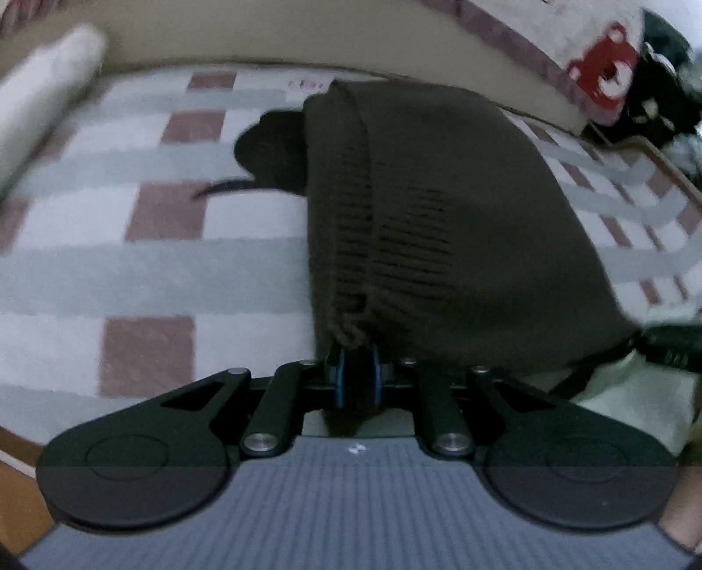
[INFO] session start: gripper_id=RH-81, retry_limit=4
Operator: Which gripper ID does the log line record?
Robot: The log line records the gripper ID as RH-81.
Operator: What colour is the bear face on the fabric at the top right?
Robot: The bear face is red with a pale muzzle.
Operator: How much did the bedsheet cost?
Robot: Can't tell from a photo.
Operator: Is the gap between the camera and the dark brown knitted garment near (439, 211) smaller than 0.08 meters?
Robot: No
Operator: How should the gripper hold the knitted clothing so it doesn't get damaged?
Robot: Grip a thick fold of the fabric gently and lift slowly, so the knit doesn't snag or stretch.
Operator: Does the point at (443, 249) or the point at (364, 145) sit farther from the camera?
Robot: point at (364, 145)
